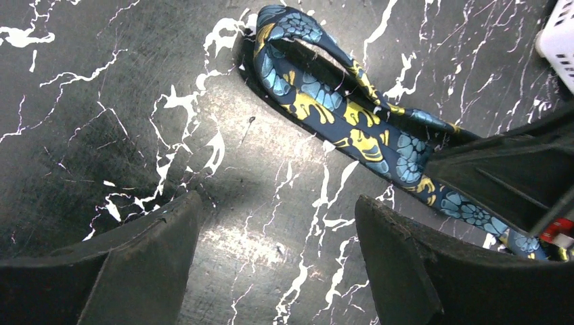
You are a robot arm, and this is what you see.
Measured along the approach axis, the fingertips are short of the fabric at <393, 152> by 7.7 cm.
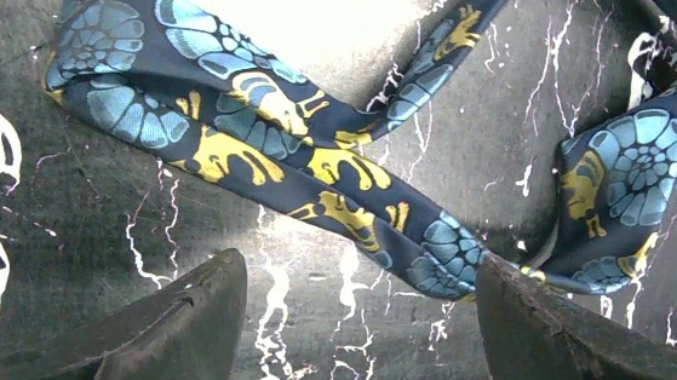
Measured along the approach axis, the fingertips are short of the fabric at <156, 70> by 5.6 cm.
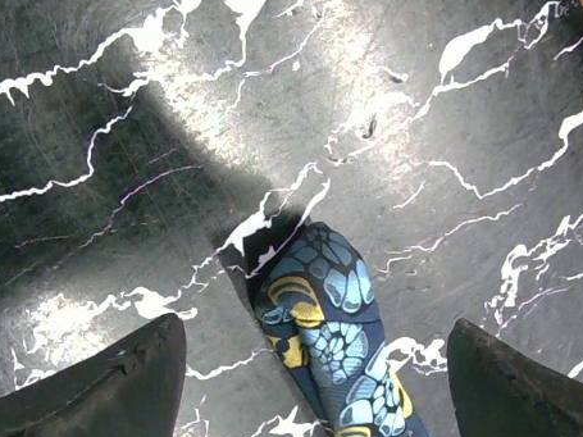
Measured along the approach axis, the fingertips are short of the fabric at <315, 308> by 1.4 cm.
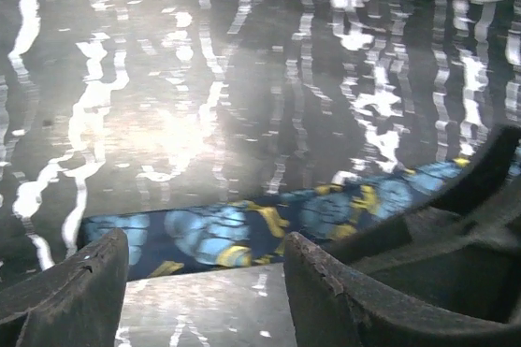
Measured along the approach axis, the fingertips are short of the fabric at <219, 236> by 6.0 cm.
